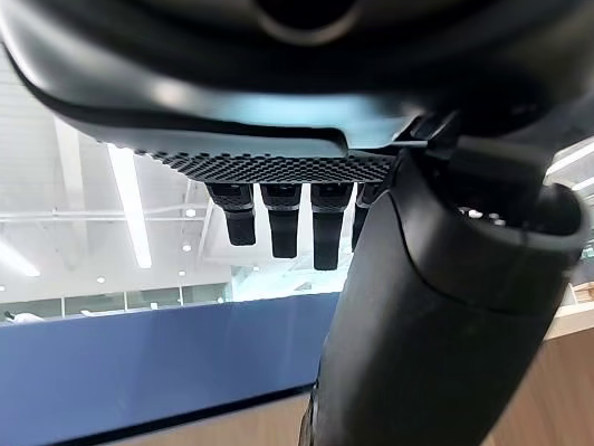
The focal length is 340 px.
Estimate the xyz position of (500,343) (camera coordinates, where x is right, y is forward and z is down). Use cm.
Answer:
(3.4, 5.5, 2.0)

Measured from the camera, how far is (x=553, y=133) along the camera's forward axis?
53 mm

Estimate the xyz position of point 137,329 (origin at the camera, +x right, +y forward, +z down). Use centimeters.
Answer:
(-6.1, 13.0, 4.1)

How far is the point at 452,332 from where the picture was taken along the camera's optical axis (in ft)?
0.18

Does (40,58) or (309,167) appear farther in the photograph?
(309,167)

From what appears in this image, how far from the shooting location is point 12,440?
108 mm

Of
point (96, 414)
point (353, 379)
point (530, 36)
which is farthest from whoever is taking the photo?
point (96, 414)

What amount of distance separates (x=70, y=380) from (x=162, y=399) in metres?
0.03

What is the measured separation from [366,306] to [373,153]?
3.3cm

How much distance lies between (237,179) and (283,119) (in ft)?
0.14

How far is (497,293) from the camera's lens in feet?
0.17

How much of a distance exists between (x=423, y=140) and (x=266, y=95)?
2.9 centimetres

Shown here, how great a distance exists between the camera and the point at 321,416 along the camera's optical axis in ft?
0.26

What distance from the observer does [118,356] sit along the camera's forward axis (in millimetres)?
125

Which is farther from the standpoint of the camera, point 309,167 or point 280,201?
point 280,201

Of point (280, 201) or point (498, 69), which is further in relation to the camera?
point (280, 201)

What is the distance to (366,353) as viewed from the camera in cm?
6.4

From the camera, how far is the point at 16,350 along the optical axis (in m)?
0.12

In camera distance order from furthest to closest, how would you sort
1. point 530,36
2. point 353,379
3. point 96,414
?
1. point 96,414
2. point 353,379
3. point 530,36

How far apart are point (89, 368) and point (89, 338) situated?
0.41 inches

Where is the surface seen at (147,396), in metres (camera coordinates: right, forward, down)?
(-0.054, 0.122, 0.063)

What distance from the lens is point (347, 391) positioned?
0.227 feet

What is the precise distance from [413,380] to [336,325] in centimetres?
2.0
